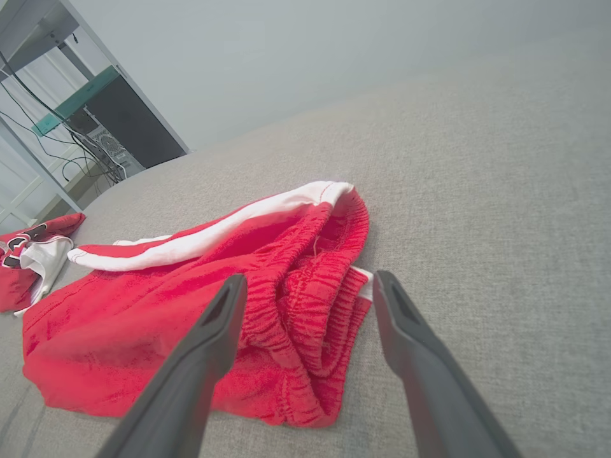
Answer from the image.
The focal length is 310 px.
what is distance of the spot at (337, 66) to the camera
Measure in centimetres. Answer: 61.4 centimetres
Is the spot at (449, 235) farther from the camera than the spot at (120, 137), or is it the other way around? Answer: the spot at (120, 137)
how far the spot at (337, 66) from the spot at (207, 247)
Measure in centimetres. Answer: 53.8 centimetres
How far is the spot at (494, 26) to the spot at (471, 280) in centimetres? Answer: 55.3 centimetres
